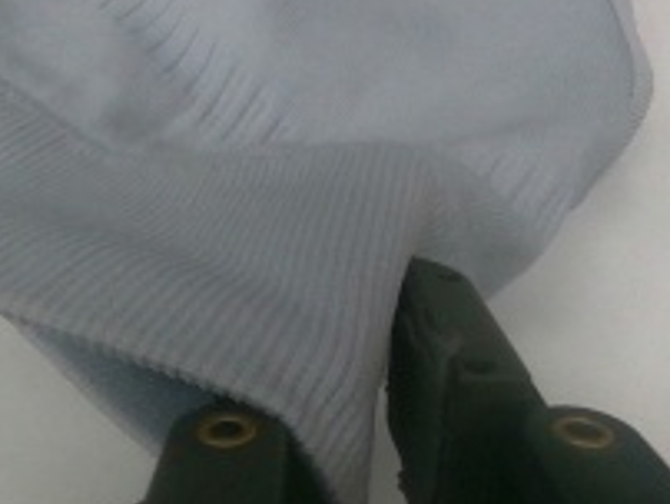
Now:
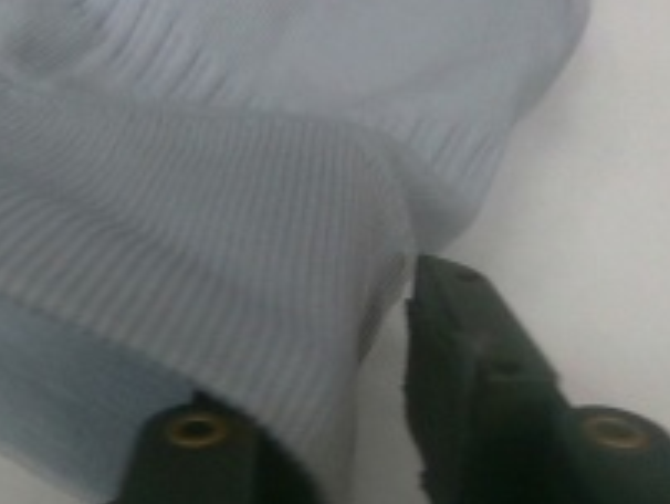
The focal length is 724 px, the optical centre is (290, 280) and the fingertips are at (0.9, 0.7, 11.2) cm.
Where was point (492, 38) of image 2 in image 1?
[563, 113]
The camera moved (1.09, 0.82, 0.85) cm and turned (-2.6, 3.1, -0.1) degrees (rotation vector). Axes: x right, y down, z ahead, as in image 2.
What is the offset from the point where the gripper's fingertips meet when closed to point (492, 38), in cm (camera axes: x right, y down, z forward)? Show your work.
In image 1: (563, 113)
Lens distortion: small
With the camera's turn undone = (563, 113) rotated by (2.6, -3.1, 0.1) degrees = (522, 82)
Shift in y = 82 - 38 = 44 px
Pixels from centre = 82 - 280 = -198 px
Depth = (focal length * move down - pixels from centre * move ahead) / shift = (724 * 0.82 - (-198) * 0.85) / 44 = (593.68 - (-168.3)) / 44 = 761.98 / 44 = 17.3 cm
Right of the camera = (x - centre x) * depth / focal length = (492 - 290) * 17.3 / 724 = 4.8 cm
Down from the camera = (y - centre y) * depth / focal length = (38 - 280) * 17.3 / 724 = -5.8 cm
From the fingertips = (right, down, depth) - fingertips = (4.8, -5.8, 17.3) - (0.9, 0.7, 11.2) = (3.9, -6.5, 6.1) cm
Would the fingertips close on that exact spot? no
